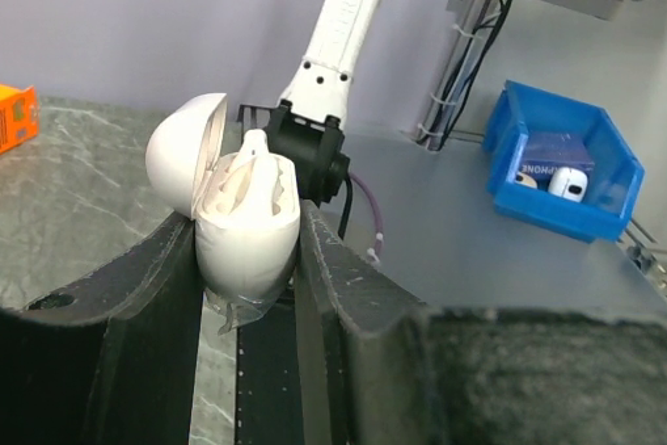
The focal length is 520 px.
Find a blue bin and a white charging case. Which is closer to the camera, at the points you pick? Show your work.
Blue bin: pixel (608, 187), depth: about 67.6 cm
White charging case: pixel (244, 206), depth: about 11.0 cm
Comparison: 11.0 < 67.6
Answer: white charging case
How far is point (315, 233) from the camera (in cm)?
11.2
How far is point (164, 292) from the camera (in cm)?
8.3
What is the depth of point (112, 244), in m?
0.507
